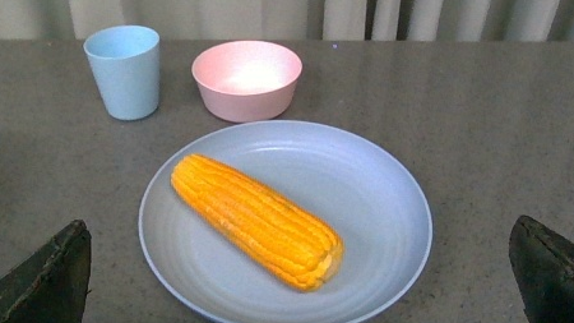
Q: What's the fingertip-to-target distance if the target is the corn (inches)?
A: 10.1
